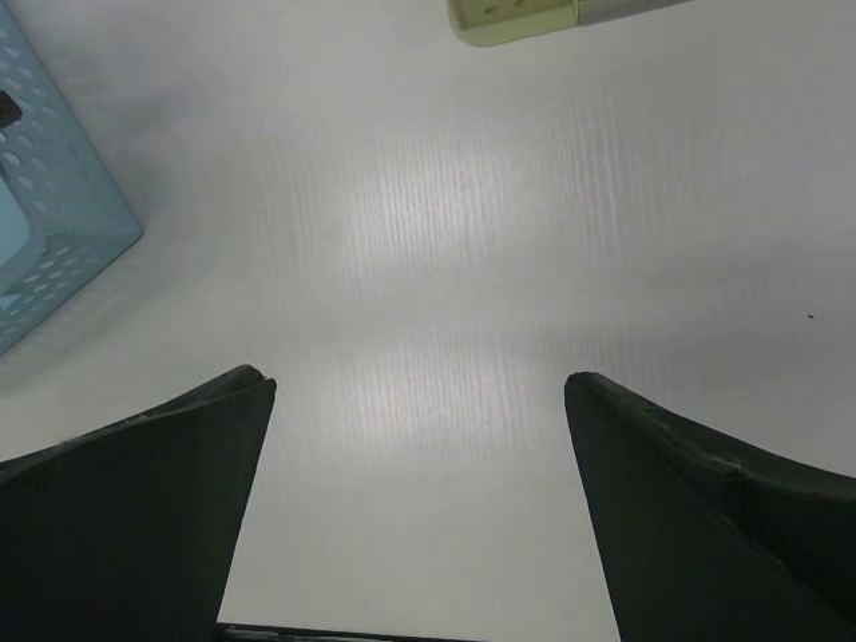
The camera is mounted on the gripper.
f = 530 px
finger-to-large blue container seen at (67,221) gap	0.239 meters.
